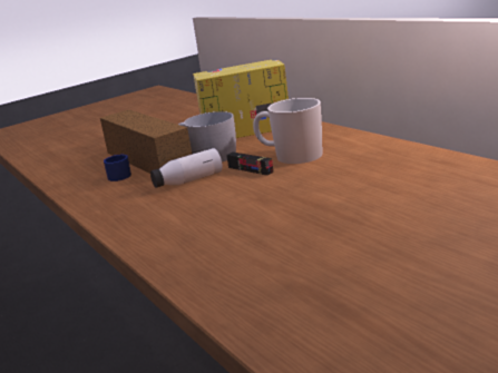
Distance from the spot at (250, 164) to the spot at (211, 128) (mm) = 105
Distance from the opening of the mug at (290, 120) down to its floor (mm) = 87
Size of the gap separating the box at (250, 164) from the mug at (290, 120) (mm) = 41
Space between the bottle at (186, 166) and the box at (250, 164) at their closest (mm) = 21
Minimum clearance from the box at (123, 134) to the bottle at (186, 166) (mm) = 22
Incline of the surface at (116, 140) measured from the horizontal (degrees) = 90
